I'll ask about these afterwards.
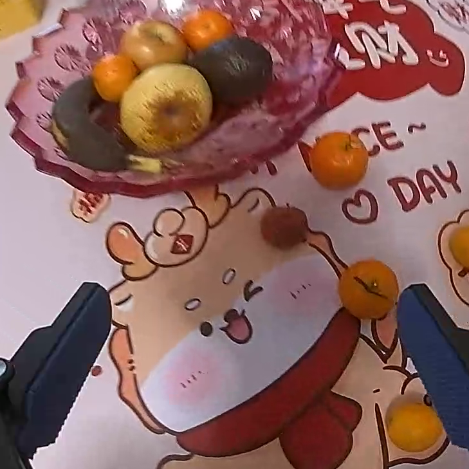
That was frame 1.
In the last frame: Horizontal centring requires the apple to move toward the right.
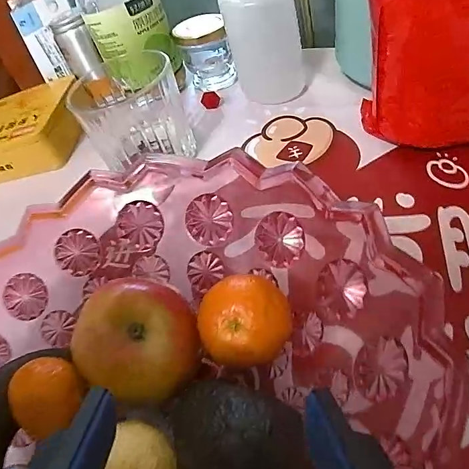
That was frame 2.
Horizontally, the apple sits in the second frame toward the left.
